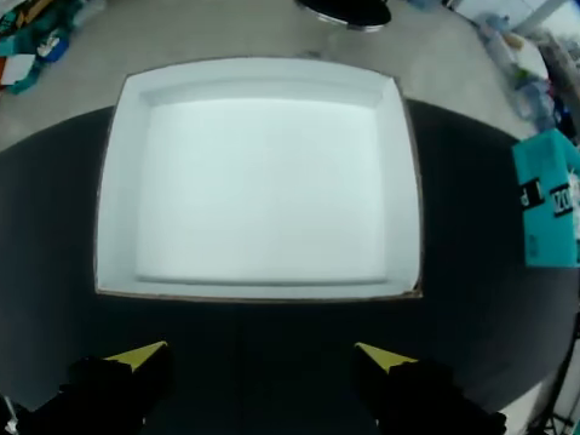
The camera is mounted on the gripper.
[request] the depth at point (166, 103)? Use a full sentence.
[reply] The distance from the camera to point (166, 103) is 360 mm.
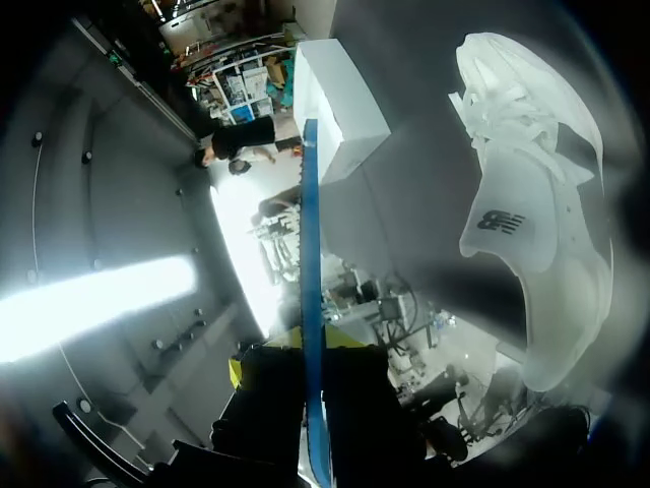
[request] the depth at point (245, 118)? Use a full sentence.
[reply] The distance from the camera to point (245, 118) is 3854 mm.
